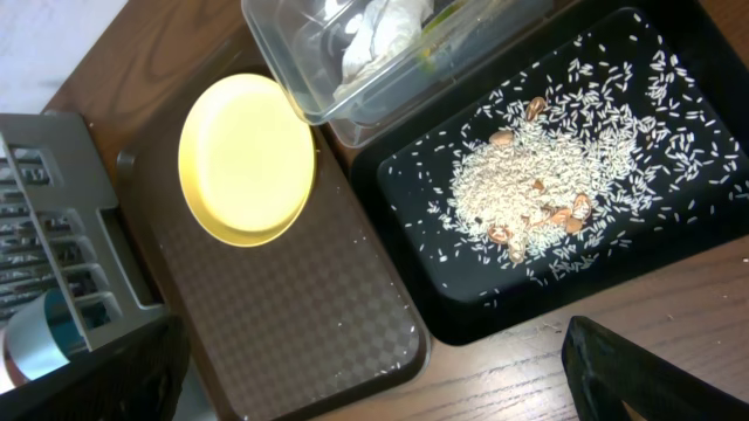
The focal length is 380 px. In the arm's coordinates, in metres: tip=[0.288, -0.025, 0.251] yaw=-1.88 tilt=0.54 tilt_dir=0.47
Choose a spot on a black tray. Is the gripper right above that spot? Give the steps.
Black tray: at (466, 313)
Where the gripper would land: (487, 235)
Error right in the picture ~ -0.019 m
Error up in the picture ~ -0.073 m
Picture right, in the arm's axes = (cos(yaw), sin(yaw)) = (cos(-1.88), sin(-1.88)) = (-0.304, -0.953)
Picture up, in the arm's axes = (-sin(yaw), cos(yaw)) = (0.953, -0.304)
Move = error right * picture right + error up * picture up = -0.019 * (-0.304, -0.953) + (-0.073) * (0.953, -0.304) = (-0.064, 0.040) m
New position = tip + move = (0.288, -0.025) + (-0.064, 0.040) = (0.224, 0.015) m
Distance to move = sqrt((-0.064)**2 + 0.040**2) = 0.075 m
Lined up (within 0.02 m)? 0.075 >= 0.02, so no
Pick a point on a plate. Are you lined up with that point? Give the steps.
Plate: at (246, 140)
Where the gripper would land: (487, 235)
Error right in the picture ~ -0.262 m
Error up in the picture ~ 0.094 m
Picture right, in the arm's axes = (cos(yaw), sin(yaw)) = (cos(-1.88), sin(-1.88)) = (-0.304, -0.953)
Picture up, in the arm's axes = (-sin(yaw), cos(yaw)) = (0.953, -0.304)
Move = error right * picture right + error up * picture up = -0.262 * (-0.304, -0.953) + 0.094 * (0.953, -0.304) = (0.169, 0.221) m
New position = tip + move = (0.288, -0.025) + (0.169, 0.221) = (0.457, 0.196) m
Distance to move = sqrt(0.169**2 + 0.221**2) = 0.278 m
Lined up (within 0.02 m)? 0.278 >= 0.02, so no
